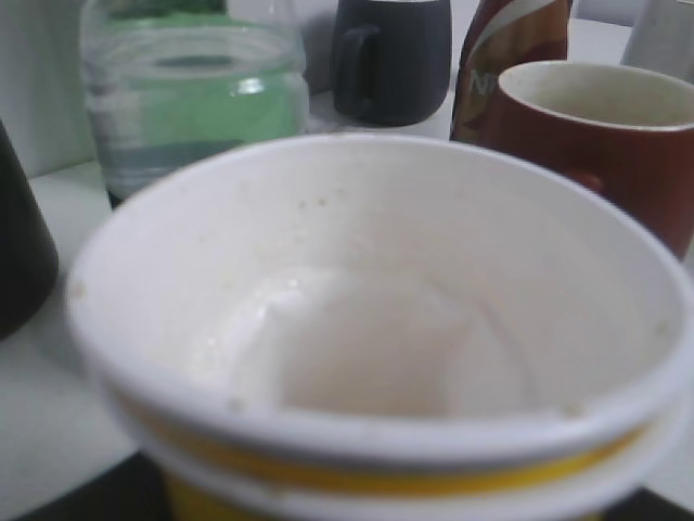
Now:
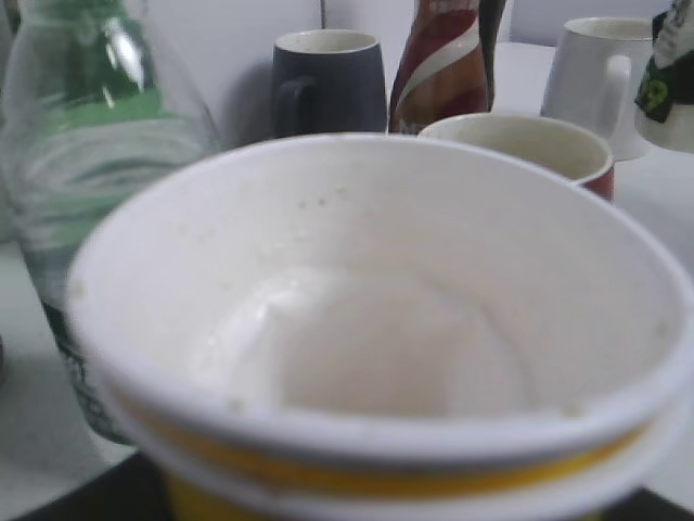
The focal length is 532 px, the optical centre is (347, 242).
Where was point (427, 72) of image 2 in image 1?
[507, 18]
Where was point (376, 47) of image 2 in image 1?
[446, 0]
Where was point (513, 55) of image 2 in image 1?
[585, 31]
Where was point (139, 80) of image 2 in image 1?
out of view
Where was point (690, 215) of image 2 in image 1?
out of view
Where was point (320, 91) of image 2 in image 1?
[385, 41]
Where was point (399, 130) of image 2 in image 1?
[470, 81]
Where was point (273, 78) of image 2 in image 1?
[337, 26]
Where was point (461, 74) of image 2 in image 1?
[542, 23]
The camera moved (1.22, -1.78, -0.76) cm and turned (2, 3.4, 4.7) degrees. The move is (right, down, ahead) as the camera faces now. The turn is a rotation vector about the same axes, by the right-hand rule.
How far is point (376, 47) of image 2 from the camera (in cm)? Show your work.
In image 1: (446, 0)
Lens distortion: small
Corrected for the turn = (446, 0) rotated by (-2, -3.4, -4.7) degrees = (394, 18)
Shift in y = 18 − 47 = -29 px
Pixels from centre = 18 − 242 = -224 px
Depth = (focal length × move down − pixels from centre × move ahead) / shift = (532 × (-1.78) − (-224) × (-0.76)) / (-29) = (-946.96 − 170.24) / (-29) = -1117.2 / (-29) = 38.5 cm
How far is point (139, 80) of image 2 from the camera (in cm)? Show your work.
In image 1: out of view, so can't triangulate
Depth by eye ≈ 14.4 cm
